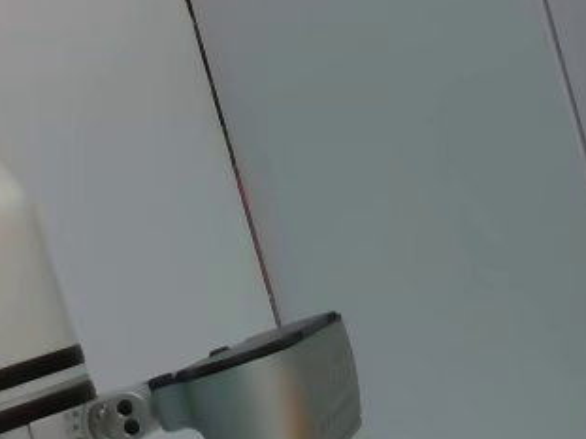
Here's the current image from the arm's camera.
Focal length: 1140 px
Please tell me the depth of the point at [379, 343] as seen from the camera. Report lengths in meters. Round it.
Estimated at 0.83 meters.

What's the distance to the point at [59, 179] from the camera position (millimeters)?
Maybe 883 millimeters.

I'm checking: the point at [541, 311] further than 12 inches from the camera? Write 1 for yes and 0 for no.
1

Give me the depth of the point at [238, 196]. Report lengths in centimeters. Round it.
It's 95 centimeters away.

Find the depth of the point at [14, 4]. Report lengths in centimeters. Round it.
Its depth is about 89 centimeters.

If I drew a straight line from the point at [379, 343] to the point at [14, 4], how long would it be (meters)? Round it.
Somewhere around 0.37 meters.

